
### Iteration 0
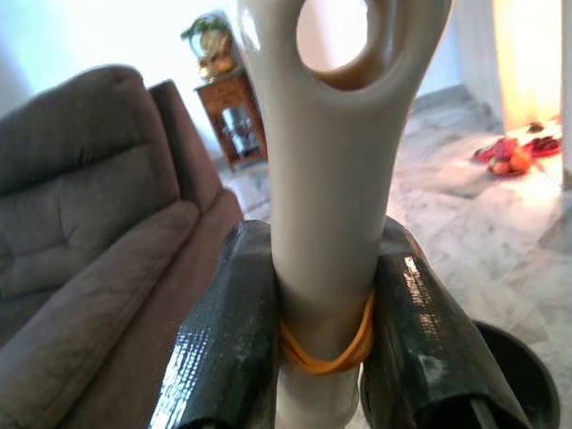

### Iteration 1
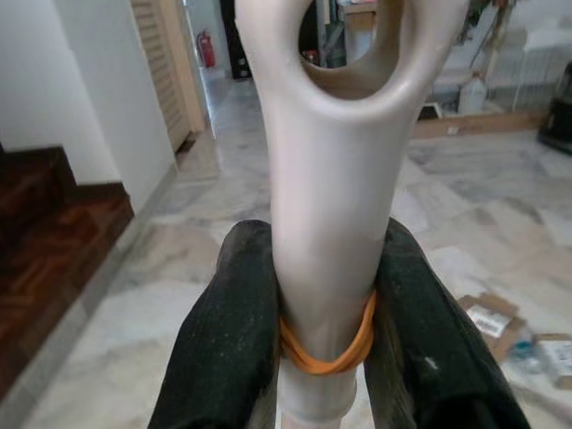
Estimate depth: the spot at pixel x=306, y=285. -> 0.068 metres.
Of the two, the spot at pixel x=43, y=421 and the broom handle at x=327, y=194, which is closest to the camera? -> The broom handle at x=327, y=194.
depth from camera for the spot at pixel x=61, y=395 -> 0.939 metres.
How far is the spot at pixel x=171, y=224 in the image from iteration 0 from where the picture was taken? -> 0.967 metres.
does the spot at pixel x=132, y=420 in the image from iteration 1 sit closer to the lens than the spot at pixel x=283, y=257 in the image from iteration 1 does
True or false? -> False.
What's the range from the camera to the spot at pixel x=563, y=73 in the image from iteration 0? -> 1.262 metres.
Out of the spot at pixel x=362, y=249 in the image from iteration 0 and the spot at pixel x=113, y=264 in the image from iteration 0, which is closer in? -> The spot at pixel x=362, y=249 in the image from iteration 0.
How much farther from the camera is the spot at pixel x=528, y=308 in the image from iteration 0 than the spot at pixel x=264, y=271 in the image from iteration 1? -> 0.948 metres.
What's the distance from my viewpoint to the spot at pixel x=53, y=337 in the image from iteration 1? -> 1.001 metres.
